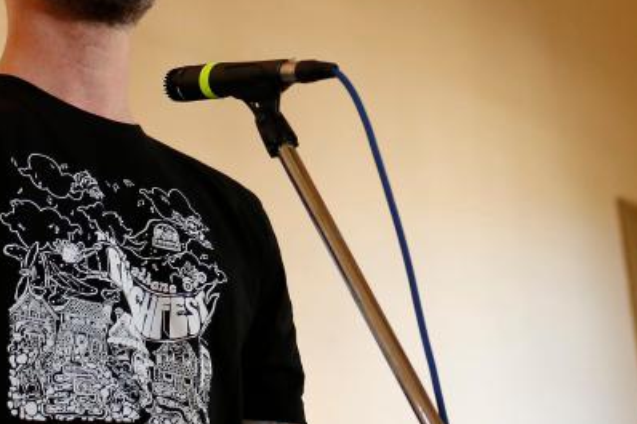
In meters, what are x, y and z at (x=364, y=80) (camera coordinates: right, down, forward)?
(0.11, -0.32, 3.80)

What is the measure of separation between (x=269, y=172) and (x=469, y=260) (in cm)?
67

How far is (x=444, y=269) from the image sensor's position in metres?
3.75

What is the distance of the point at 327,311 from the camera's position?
339 cm

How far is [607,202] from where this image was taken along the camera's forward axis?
437 cm

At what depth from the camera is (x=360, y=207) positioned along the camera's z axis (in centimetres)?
359

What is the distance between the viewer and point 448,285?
3748 millimetres

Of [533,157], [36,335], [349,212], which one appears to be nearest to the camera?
[36,335]

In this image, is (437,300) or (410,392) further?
(437,300)

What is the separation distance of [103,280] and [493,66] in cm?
300

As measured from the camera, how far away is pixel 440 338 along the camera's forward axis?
144 inches

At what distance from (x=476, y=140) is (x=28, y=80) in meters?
2.58

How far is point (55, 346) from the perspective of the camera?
4.13ft

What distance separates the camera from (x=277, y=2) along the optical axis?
3.68m

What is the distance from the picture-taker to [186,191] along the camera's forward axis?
59.0 inches

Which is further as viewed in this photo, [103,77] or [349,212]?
[349,212]

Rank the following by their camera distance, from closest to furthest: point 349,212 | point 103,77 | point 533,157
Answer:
point 103,77, point 349,212, point 533,157

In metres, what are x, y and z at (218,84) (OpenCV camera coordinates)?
(-0.09, -0.12, 1.47)

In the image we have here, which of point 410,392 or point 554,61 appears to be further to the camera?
point 554,61

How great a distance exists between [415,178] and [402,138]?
0.35ft

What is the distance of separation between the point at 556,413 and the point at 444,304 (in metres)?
0.43

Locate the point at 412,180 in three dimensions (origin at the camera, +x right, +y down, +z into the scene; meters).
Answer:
(0.23, -0.08, 3.77)

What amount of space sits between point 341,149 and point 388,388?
57 cm
